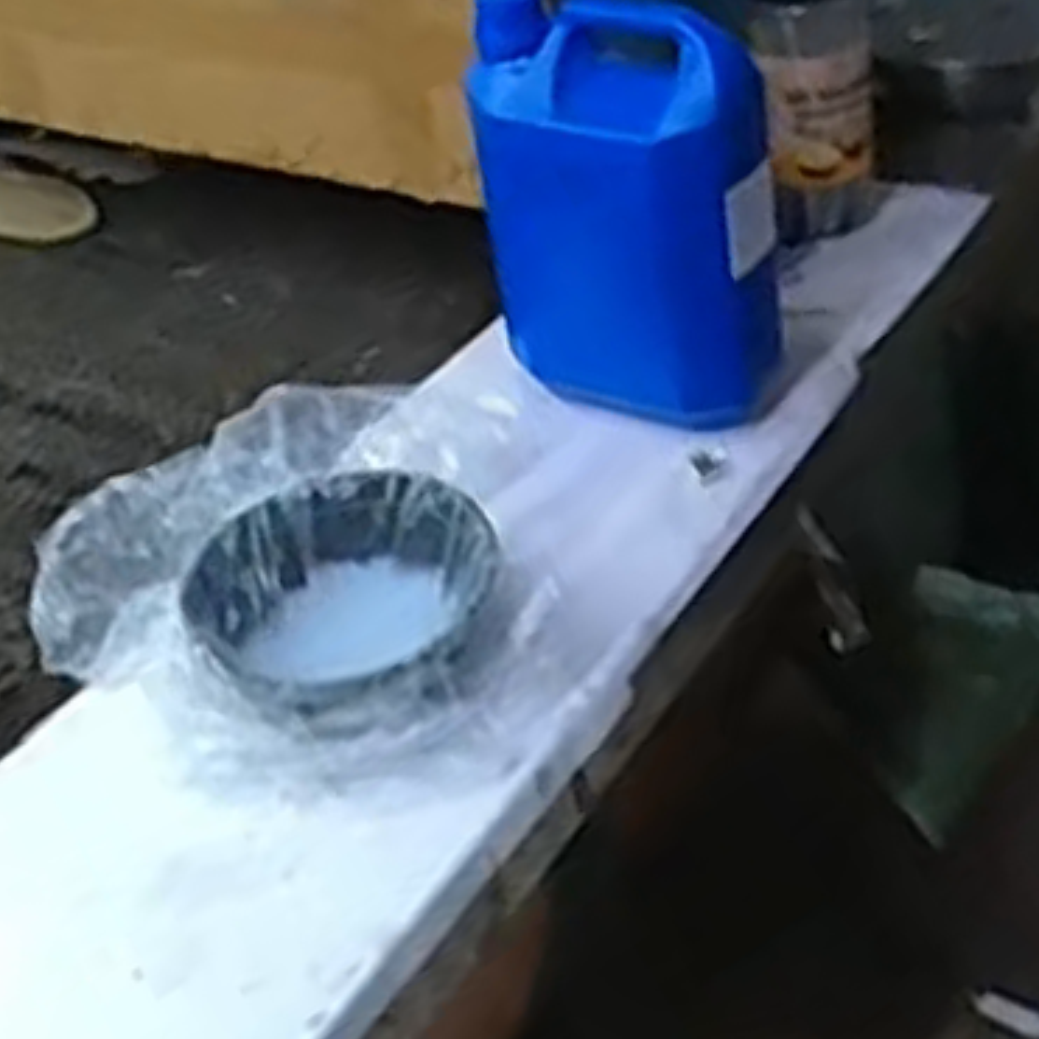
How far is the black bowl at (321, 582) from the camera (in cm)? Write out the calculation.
Edge pixels: (178, 594), (492, 594)
Real size ~ 17.2 cm
Size in pixels = 492 - 178 = 314 px
Focal length ~ 1670 px
Depth = focal length * real size / size in pixels = 1670 * 17.2 / 314 = 91.5 cm
